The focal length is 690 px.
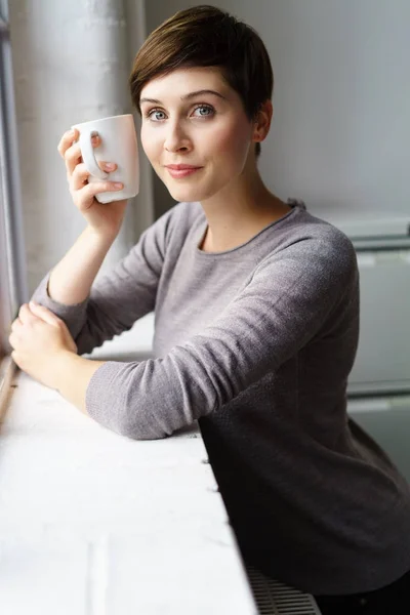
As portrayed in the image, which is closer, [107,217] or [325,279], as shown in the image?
[325,279]

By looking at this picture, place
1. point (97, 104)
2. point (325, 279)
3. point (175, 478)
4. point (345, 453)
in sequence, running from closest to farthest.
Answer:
point (175, 478), point (325, 279), point (345, 453), point (97, 104)

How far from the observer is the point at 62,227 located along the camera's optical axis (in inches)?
52.5

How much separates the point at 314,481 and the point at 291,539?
91mm

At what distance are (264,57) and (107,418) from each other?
51 centimetres

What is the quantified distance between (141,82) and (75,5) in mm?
485

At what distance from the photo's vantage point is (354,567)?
0.97 m

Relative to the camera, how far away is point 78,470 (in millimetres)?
714

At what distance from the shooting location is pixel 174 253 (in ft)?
3.67

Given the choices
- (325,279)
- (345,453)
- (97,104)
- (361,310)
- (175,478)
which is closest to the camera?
(175,478)

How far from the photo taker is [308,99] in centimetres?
179

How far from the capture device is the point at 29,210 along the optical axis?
52.1 inches

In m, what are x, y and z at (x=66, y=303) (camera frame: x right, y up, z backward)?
(-0.21, 0.01, -1.04)

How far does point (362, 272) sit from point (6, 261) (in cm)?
78

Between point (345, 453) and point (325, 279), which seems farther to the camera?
point (345, 453)

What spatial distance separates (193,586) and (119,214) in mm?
632

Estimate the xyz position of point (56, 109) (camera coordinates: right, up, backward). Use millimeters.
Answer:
(-280, 375, -1295)

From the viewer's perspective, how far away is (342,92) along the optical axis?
5.92 ft

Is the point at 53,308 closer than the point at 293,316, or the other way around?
the point at 293,316

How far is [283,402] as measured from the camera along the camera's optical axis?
2.97ft

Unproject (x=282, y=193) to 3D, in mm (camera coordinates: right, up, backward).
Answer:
(209, 308, -1847)

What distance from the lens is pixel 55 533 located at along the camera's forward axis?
60 centimetres

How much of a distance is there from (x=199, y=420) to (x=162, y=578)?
36 centimetres
